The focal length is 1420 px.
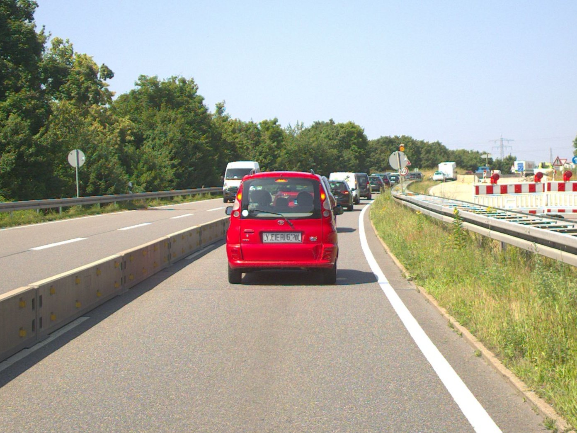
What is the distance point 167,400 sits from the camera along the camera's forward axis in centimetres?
986

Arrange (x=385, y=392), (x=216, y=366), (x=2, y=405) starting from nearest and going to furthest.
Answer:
(x=2, y=405)
(x=385, y=392)
(x=216, y=366)

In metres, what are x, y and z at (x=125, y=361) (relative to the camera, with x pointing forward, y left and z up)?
(11.99, 1.38, -1.21)

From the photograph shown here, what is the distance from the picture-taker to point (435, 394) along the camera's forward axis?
10.3 metres

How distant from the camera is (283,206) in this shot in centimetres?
2052

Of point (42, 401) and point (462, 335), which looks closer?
point (42, 401)

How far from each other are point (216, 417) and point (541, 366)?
2.82m

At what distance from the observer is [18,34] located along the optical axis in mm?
66296

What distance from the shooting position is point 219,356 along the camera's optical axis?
1236 cm

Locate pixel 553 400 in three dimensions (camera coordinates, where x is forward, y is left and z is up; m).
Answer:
(9.40, -1.75, -1.21)

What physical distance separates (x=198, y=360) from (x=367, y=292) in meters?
7.54

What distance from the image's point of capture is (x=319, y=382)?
10725 mm

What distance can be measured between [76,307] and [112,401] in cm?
503

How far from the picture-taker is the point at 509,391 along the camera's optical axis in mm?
10372

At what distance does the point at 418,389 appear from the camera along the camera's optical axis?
1043cm

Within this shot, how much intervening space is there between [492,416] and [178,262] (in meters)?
15.6

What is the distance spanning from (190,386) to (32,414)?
1601mm

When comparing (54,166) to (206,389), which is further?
(54,166)

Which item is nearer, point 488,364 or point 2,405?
point 2,405

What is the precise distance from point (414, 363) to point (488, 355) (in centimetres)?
77

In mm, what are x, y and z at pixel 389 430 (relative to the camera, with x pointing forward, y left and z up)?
(8865, -626, -1324)

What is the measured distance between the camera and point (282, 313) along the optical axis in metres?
16.5

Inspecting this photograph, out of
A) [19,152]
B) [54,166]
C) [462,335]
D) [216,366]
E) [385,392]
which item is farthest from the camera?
[54,166]
